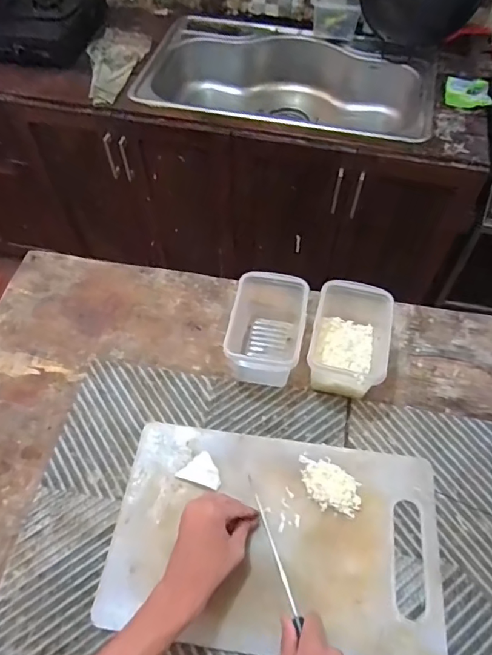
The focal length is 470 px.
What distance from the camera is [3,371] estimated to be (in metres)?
0.726

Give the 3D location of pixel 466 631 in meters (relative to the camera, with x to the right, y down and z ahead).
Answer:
(0.249, 0.342, 0.526)

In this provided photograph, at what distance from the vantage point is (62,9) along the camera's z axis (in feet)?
4.602

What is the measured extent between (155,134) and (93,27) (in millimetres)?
493

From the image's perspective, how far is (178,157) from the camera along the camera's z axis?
4.606 feet

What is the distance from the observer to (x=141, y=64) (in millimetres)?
1378

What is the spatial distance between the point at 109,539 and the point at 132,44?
57.83 inches

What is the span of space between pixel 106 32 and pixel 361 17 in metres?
0.822

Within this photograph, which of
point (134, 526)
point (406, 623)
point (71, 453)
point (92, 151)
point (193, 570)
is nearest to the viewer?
point (193, 570)

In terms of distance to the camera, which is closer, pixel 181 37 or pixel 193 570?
pixel 193 570

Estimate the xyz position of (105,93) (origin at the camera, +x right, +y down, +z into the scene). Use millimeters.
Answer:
(-393, -656, 1306)

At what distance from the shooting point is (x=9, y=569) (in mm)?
568

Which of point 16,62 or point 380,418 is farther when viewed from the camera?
point 16,62

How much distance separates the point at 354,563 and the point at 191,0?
169.8 centimetres

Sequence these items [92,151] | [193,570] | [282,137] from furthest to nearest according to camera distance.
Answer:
[92,151], [282,137], [193,570]

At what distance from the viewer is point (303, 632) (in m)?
0.479

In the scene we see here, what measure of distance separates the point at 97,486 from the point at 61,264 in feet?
1.371

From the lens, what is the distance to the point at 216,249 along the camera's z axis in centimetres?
163.0

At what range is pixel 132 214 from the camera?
5.320 ft

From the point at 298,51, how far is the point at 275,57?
0.078m

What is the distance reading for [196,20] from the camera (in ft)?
4.898

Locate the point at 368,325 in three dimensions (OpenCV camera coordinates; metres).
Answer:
(0.194, -0.003, 0.740)

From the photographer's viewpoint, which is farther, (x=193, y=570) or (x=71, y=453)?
(x=71, y=453)
